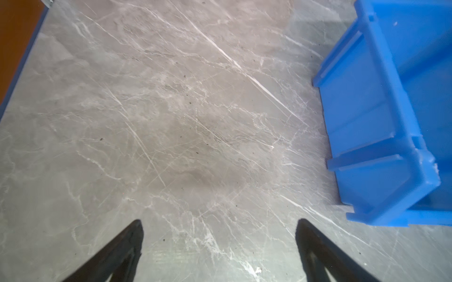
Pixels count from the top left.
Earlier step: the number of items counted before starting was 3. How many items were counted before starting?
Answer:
3 items were counted before starting.
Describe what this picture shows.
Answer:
A grey surface with pale veins has a blue plastic container at the right, an orange-brown object in the top left corner, and two dark gripper fingers at the bottom edge.
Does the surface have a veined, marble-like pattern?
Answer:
Yes, it does.
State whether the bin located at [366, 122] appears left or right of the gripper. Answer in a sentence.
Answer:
Compared with the jaws, the bin located at [366, 122] is off to the right.
